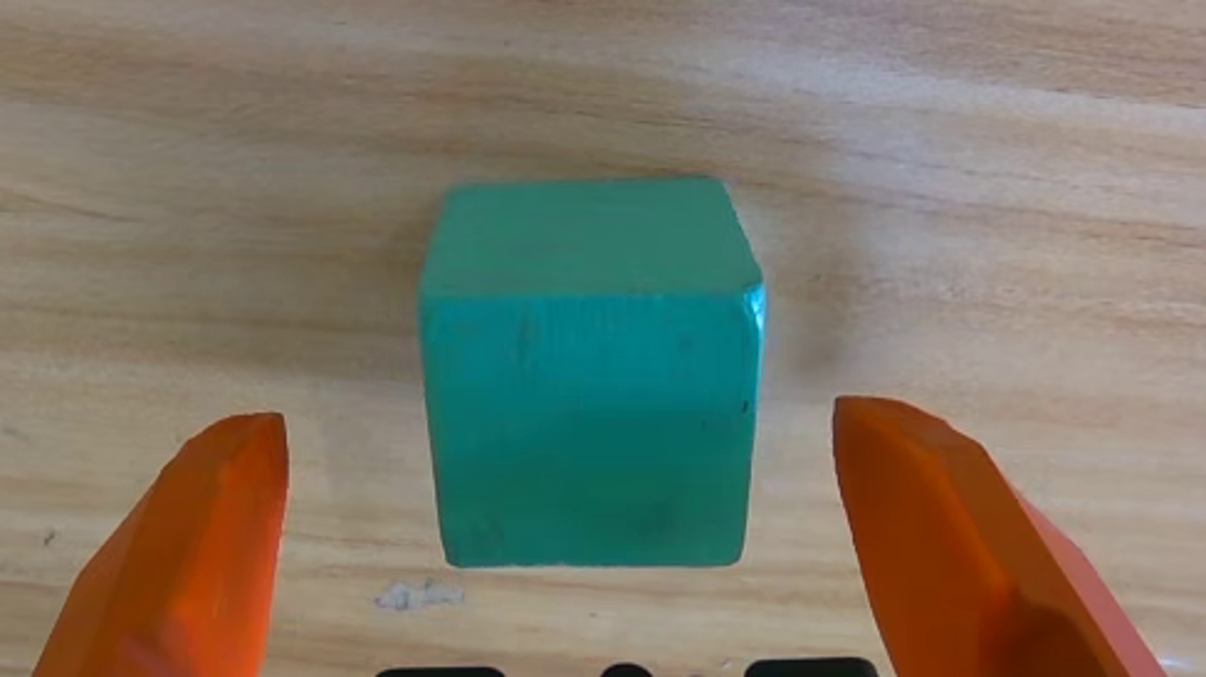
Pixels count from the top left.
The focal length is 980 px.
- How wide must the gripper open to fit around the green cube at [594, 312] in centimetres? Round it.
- 4 cm
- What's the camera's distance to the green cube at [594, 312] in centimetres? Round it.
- 11 cm
